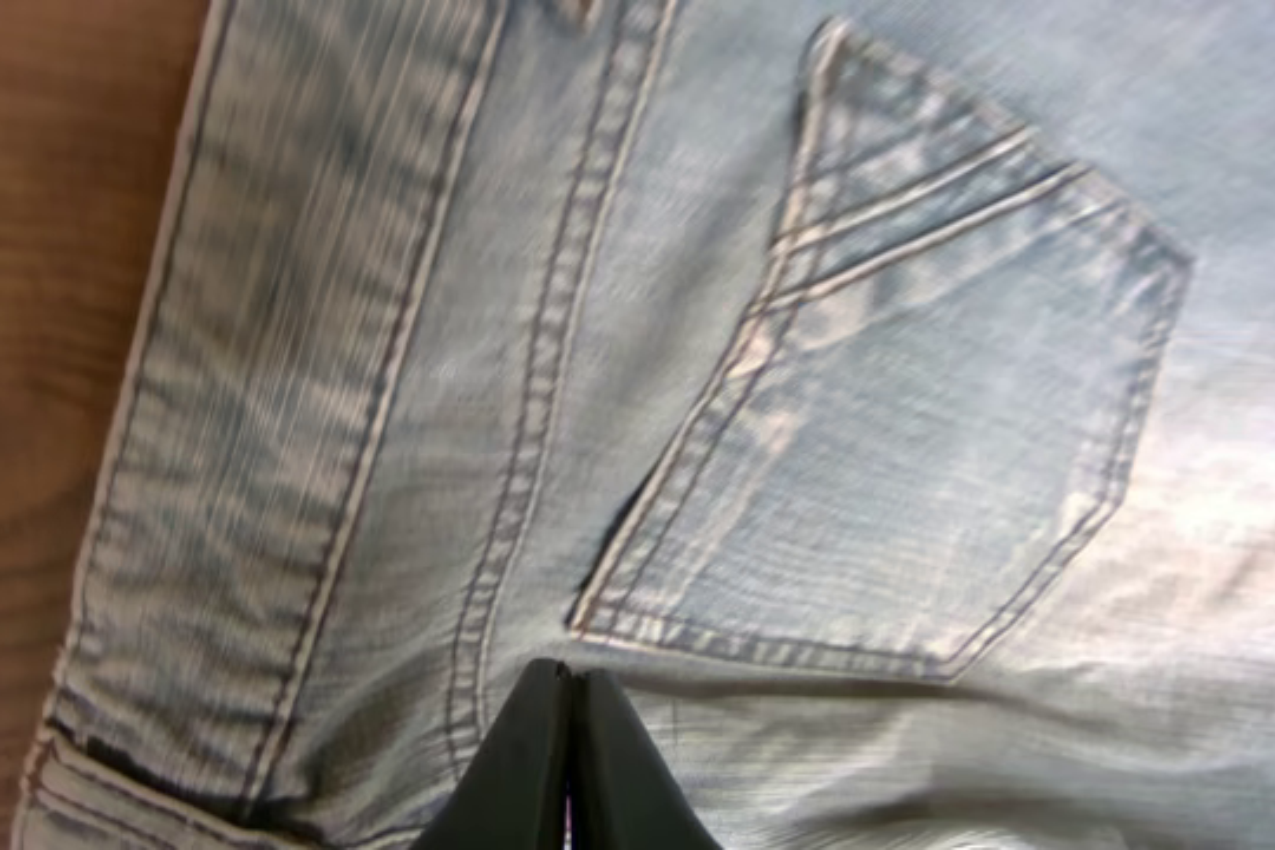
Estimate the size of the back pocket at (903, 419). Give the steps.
Physical size ≈ 13.8 cm
Edges: (798, 670), (1026, 131)
Size in pixels = √((1026 - 798)² + (670 - 131)²) = 585 px
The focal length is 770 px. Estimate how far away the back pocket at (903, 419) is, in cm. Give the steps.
Distance from the camera = focal length × physical size / size in pixels = 770 × 13.8 / 585 = 18.2 cm
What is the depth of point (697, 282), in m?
0.163
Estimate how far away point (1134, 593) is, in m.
0.211
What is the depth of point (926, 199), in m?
0.169
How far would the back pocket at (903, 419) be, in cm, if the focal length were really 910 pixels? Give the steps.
Distance from the camera = focal length × physical size / size in pixels = 910 × 13.8 / 585 = 21.5 cm
